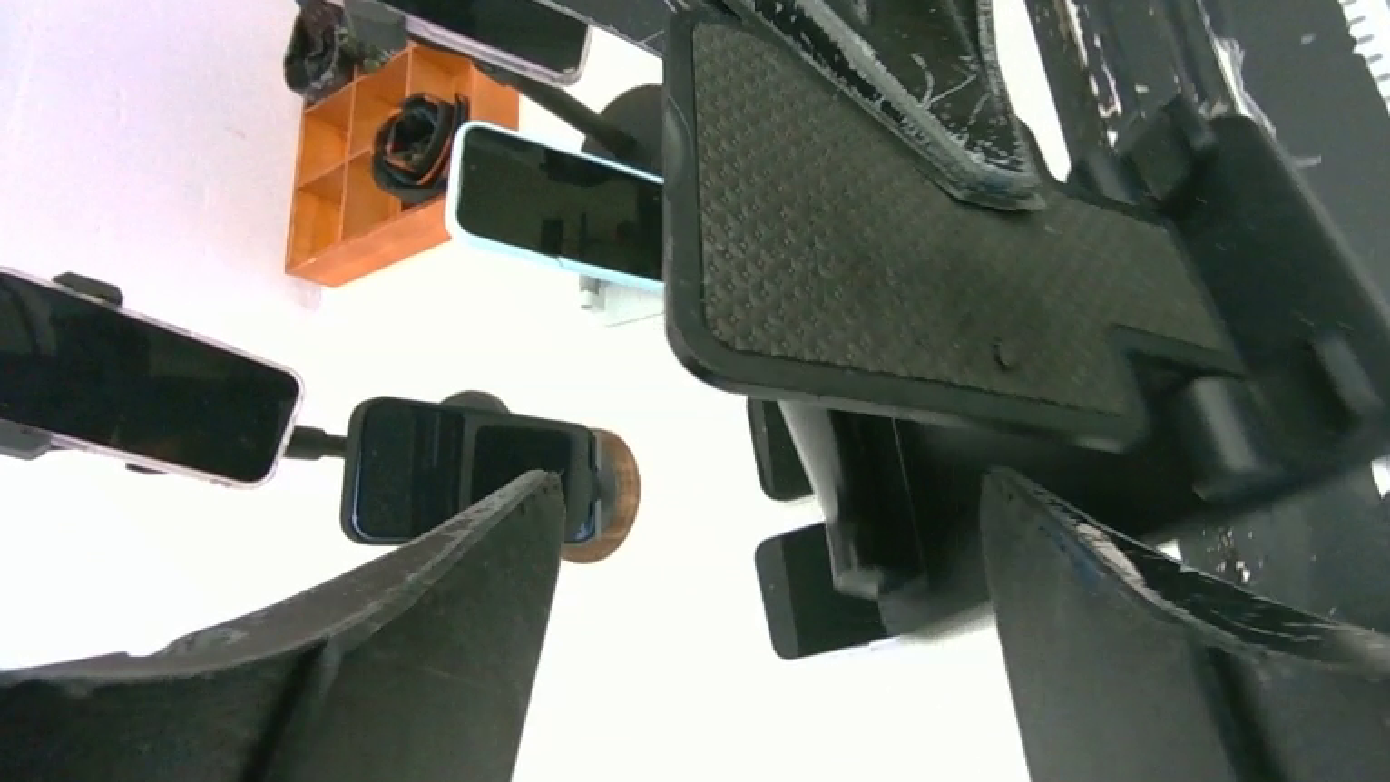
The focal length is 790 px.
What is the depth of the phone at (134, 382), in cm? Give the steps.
Physical size ≈ 7.2 cm
Edges: (108, 453), (157, 321)
Size in pixels = √((157 − 108)² + (453 − 321)²) = 141 px
Depth = focal length × physical size / size in pixels = 790 × 7.2 / 141 = 40.3 cm
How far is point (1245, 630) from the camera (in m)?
0.07
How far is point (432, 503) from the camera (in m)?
0.41
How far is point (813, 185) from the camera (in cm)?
10.5
